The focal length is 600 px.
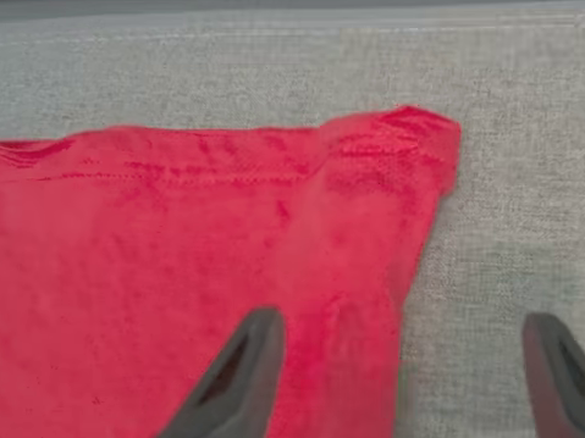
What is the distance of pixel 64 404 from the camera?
206 mm

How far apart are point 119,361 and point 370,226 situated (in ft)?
0.316

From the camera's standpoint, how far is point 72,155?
0.231 metres

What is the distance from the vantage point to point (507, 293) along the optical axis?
0.167 meters

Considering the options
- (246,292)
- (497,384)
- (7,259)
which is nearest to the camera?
(497,384)

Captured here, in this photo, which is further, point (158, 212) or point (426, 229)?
point (158, 212)

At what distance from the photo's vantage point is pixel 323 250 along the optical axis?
0.614 feet

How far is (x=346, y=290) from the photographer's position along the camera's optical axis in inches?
7.12

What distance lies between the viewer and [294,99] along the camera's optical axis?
0.202 m

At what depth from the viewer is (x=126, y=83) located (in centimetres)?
22.4

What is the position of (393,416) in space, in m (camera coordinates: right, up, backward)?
(0.029, -0.058, -0.168)

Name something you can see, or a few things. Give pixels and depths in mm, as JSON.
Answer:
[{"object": "hem", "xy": [84, 153], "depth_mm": 229}]

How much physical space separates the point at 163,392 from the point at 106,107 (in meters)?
0.103

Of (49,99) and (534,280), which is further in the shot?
(49,99)

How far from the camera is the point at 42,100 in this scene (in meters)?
0.238

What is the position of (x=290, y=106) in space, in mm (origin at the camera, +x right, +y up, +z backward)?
(0, 37, -203)

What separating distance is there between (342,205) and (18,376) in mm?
126

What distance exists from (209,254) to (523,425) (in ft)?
0.377
